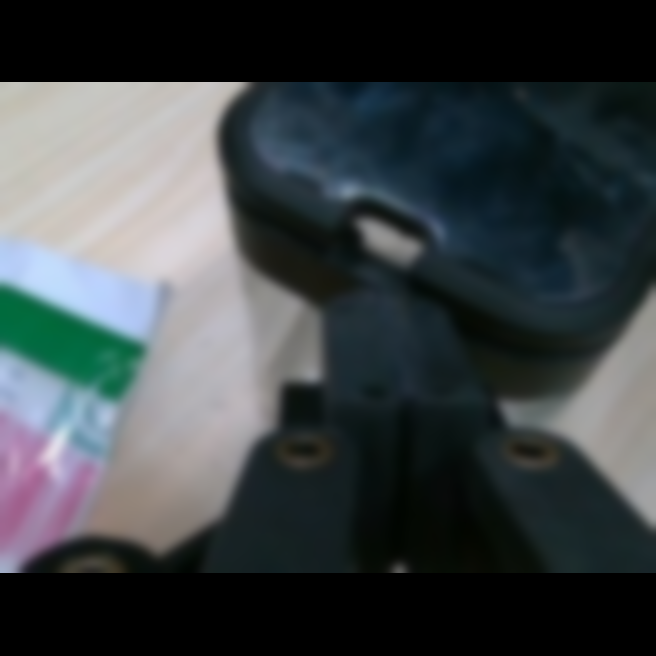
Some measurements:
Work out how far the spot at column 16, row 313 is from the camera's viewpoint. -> 0.131 metres
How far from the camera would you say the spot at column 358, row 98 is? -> 0.118 metres
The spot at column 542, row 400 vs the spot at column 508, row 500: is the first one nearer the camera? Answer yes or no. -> no
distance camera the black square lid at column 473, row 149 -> 0.112 metres
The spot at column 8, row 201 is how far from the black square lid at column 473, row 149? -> 0.170 metres
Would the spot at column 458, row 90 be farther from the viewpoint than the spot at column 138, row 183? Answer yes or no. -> no
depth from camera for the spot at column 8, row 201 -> 0.222 metres
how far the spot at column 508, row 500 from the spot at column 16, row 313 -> 0.103 metres
